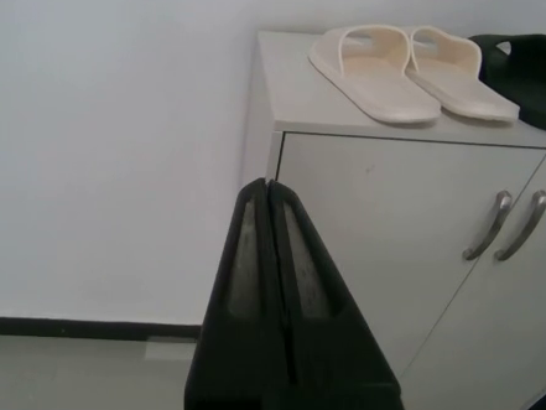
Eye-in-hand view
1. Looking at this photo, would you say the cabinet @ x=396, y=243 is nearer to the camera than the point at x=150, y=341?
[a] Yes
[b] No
[a]
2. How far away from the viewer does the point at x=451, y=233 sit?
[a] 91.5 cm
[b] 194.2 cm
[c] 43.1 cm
[c]
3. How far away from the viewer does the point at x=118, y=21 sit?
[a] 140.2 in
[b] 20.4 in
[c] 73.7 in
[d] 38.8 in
[b]
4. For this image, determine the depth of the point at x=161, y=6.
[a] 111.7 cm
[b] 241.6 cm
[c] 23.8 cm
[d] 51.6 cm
[d]
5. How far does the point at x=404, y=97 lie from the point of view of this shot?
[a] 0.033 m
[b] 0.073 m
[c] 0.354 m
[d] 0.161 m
[c]
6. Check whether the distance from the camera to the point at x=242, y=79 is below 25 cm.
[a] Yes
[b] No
[b]
